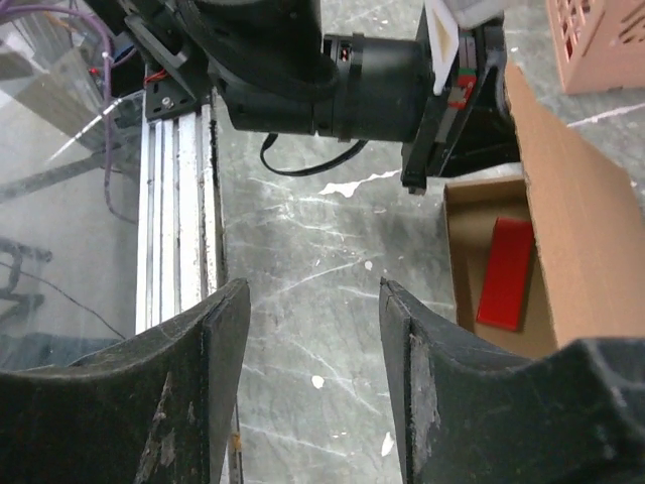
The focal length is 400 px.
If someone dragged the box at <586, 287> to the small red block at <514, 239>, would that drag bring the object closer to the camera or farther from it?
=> farther
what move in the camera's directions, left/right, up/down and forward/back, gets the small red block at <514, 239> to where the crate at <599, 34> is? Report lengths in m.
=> 0.058 m to the right, 0.157 m up, 0.016 m back
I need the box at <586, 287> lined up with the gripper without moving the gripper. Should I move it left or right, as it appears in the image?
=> left
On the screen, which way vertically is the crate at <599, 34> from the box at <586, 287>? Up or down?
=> up
